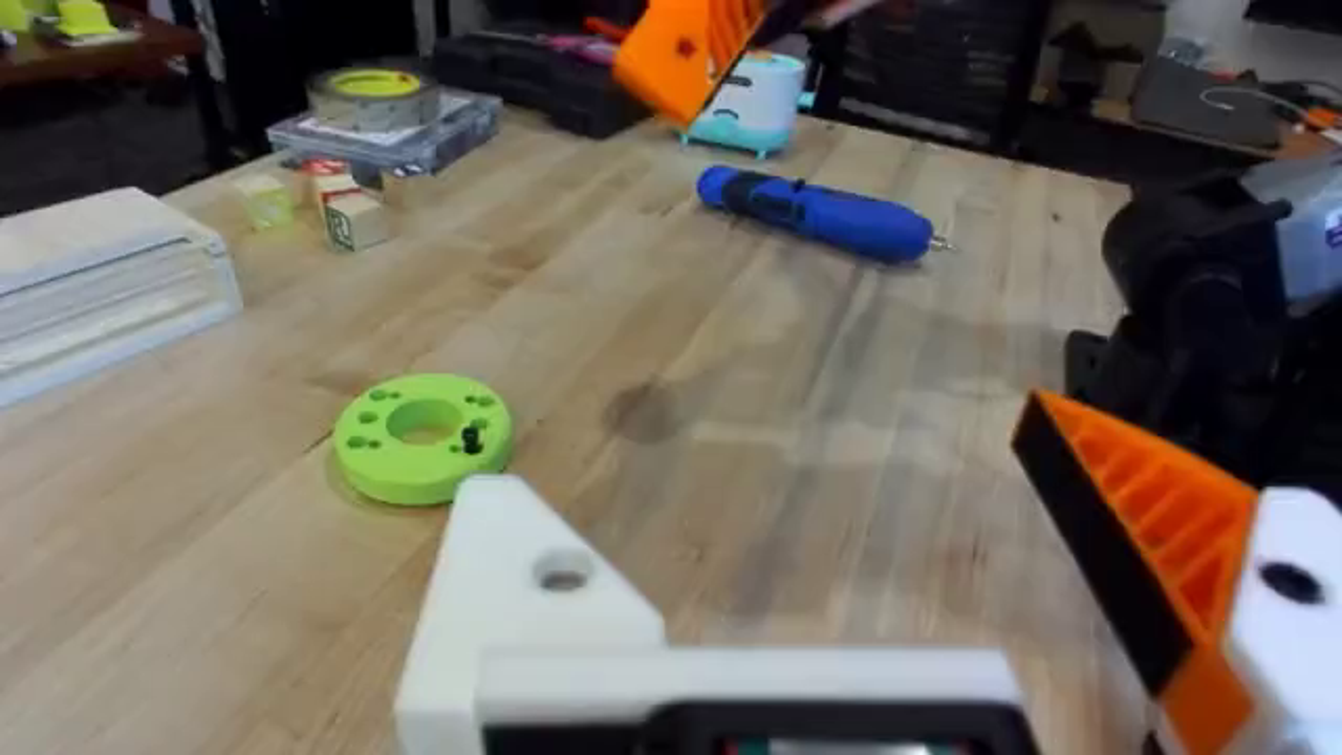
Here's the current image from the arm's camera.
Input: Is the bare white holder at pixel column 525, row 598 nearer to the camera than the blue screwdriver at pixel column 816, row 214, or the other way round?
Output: The bare white holder.
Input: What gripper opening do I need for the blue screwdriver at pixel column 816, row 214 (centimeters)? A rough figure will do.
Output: 4 centimeters.
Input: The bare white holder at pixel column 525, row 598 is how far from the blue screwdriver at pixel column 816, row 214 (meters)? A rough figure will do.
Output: 0.56 meters.
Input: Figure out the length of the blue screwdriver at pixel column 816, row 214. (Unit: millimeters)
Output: 206 millimeters.
